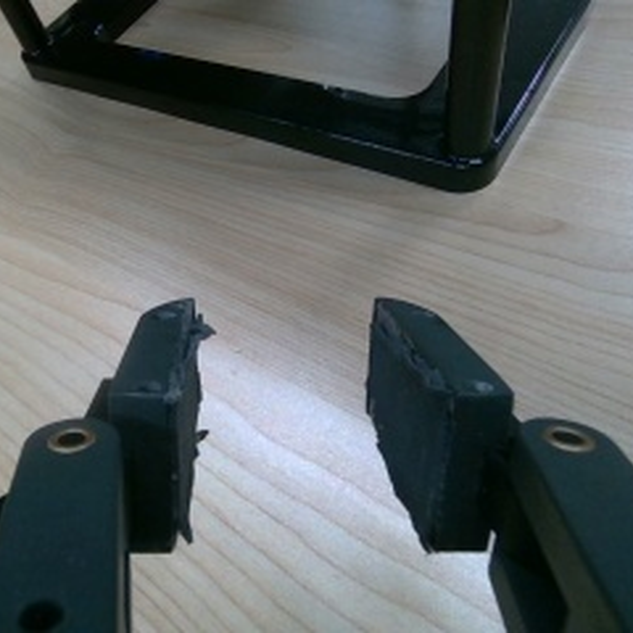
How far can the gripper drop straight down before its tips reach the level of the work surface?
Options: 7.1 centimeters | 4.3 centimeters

7.1 centimeters

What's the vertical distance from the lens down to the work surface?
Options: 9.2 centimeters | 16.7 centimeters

16.7 centimeters

